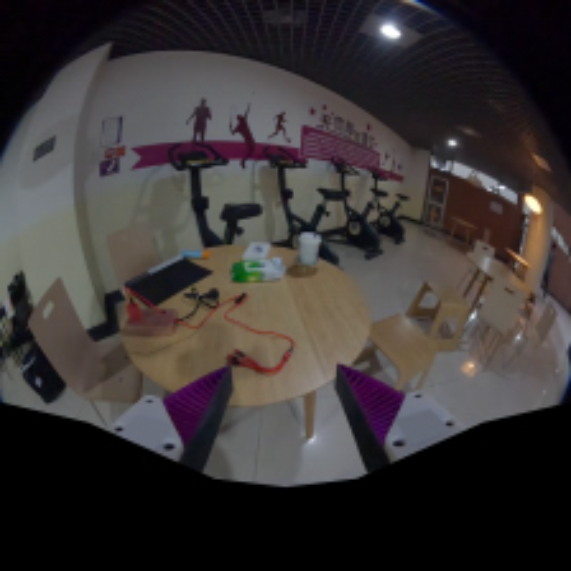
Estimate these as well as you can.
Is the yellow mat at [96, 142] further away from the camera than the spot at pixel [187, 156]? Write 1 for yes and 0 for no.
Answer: The camera can't see the yellow mat from here.
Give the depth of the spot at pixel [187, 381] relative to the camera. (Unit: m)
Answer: It's 0.44 m away.
